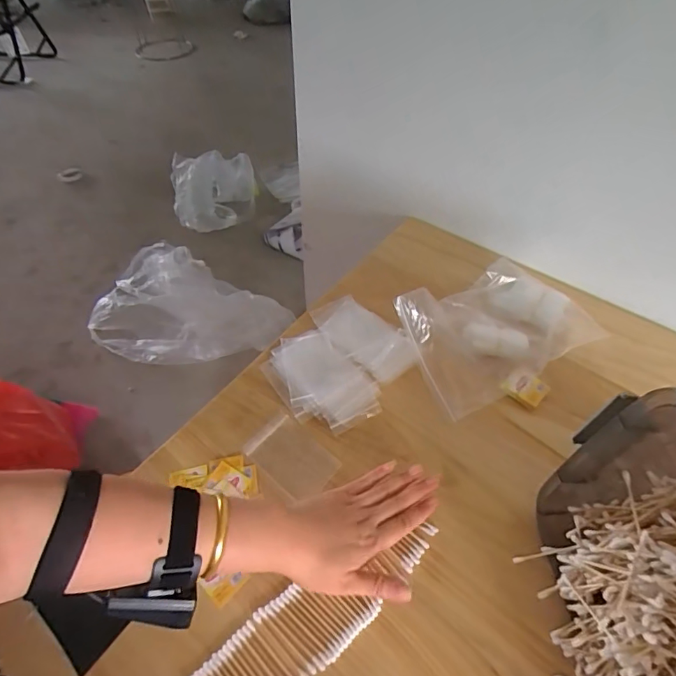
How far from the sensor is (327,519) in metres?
0.44

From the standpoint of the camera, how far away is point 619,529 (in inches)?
17.02

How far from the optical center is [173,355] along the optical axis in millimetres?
1201

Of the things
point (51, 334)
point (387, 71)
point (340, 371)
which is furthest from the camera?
point (51, 334)

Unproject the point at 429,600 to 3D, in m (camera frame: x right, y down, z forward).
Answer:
(0.087, 0.248, 0.458)

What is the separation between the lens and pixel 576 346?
0.62m

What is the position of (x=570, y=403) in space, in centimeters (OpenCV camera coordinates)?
(28.5, 7.9, 58.0)

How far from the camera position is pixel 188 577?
0.36 m

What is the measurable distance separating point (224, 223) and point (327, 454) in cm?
114.6

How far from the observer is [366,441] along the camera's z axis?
551 millimetres

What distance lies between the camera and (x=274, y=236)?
1474 millimetres

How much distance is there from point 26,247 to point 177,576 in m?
1.60

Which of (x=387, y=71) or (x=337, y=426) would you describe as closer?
(x=337, y=426)

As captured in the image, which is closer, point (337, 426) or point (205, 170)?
point (337, 426)

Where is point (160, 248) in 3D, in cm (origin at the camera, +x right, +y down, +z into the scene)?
(-46.9, -23.7, 118.5)

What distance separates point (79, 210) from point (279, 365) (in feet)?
5.03

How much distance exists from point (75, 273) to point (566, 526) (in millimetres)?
1427

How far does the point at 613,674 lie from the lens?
0.40 metres

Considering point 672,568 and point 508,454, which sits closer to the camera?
point 672,568

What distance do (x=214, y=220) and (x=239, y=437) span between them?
1096 millimetres

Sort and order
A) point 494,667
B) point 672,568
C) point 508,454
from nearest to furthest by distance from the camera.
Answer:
point 672,568 < point 494,667 < point 508,454

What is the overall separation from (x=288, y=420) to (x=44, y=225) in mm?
1464

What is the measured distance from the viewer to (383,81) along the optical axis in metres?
0.82
